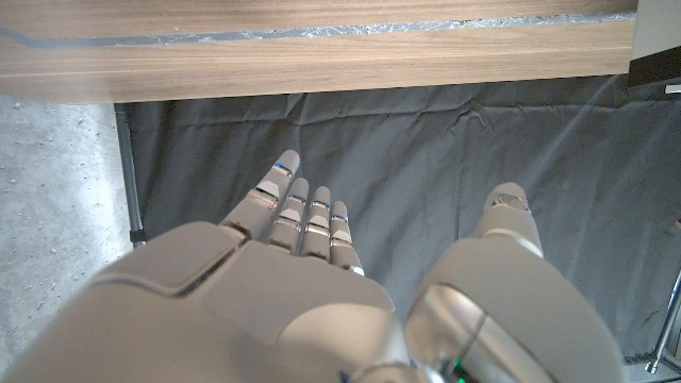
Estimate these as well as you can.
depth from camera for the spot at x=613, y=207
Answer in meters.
~0.660 meters

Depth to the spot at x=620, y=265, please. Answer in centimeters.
~70.5 centimeters

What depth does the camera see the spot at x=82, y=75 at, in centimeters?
~30.6 centimeters

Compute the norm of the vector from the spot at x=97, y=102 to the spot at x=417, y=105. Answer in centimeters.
~63.7 centimeters

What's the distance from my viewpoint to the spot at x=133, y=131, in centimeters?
~47.8 centimeters

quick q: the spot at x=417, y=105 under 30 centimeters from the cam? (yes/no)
no

